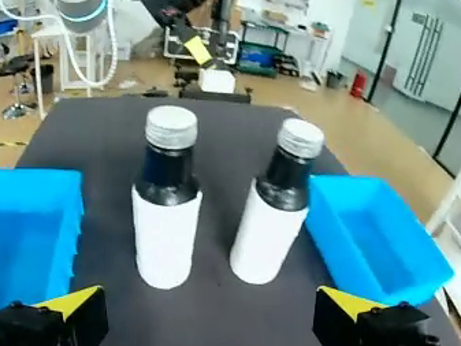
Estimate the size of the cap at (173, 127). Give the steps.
Real size ≈ 3.9 cm
Edge pixels: (145, 127), (196, 127)
Apparent size = 196 − 145 = 51 px
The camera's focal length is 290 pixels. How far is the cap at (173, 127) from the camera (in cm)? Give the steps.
Distance from the camera = focal length × real size ÷ apparent size = 290 × 3.9 ÷ 51 = 22.2 cm
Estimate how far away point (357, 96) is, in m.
4.024
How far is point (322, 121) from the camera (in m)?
2.936
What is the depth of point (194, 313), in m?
0.297
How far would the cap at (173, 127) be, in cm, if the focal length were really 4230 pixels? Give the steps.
Distance from the camera = focal length × real size ÷ apparent size = 4230 × 3.9 ÷ 51 = 323.5 cm
